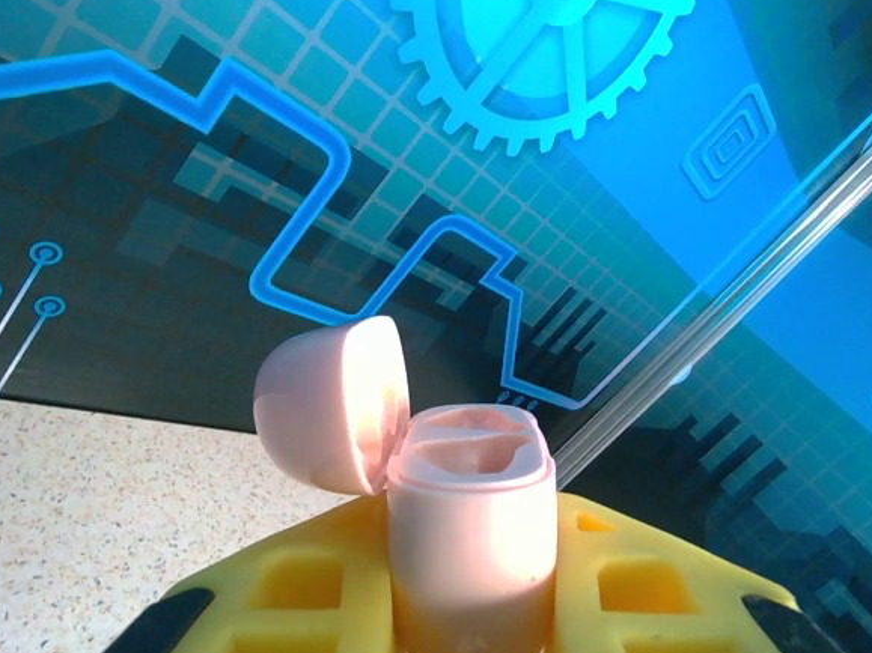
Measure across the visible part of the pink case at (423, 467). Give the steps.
Actual span ≈ 4.6 cm
Opposite edges: (326, 328), (543, 637)
Apparent span = √((543 − 326)² + (637 − 328)²) = 378 px
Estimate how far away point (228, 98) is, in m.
0.371
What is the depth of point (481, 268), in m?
0.597
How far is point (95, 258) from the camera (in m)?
0.392
